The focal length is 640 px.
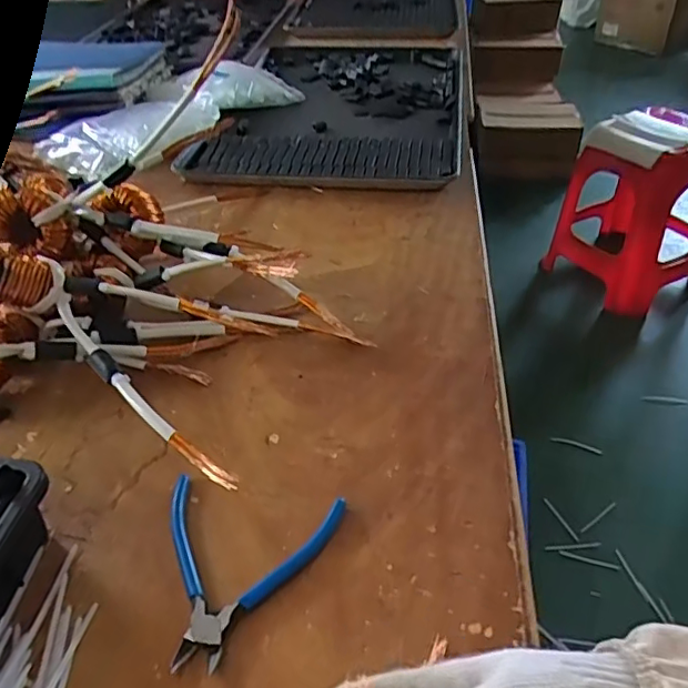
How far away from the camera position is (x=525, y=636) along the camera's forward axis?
0.401 meters

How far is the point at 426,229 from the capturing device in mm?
767

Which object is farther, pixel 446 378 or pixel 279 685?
pixel 446 378

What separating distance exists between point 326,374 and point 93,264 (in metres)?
0.275

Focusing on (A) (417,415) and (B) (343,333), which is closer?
(A) (417,415)

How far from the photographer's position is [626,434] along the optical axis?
148.4cm

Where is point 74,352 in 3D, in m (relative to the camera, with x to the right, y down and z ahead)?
(-0.234, 0.007, 0.557)

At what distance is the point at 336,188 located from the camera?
0.851 m

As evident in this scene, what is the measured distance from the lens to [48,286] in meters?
0.566

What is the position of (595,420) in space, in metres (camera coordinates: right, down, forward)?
(0.592, 0.179, 1.506)

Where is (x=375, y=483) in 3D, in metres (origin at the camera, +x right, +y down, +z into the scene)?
(0.024, 0.107, 0.493)

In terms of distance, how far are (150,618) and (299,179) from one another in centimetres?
59.9

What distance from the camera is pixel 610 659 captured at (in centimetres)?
31.3

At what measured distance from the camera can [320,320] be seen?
2.075 feet

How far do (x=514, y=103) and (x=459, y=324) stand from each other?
2123mm

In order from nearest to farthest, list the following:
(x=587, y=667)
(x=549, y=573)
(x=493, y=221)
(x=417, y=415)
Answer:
(x=587, y=667) → (x=417, y=415) → (x=549, y=573) → (x=493, y=221)

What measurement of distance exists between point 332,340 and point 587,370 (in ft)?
3.998

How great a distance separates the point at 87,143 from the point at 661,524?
52.16 inches

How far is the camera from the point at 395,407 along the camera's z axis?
0.554 meters

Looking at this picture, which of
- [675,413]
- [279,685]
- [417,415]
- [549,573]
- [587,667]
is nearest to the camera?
[587,667]

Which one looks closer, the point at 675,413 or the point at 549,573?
the point at 549,573

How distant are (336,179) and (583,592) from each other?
0.885 metres

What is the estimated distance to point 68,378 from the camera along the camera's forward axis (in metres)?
0.588
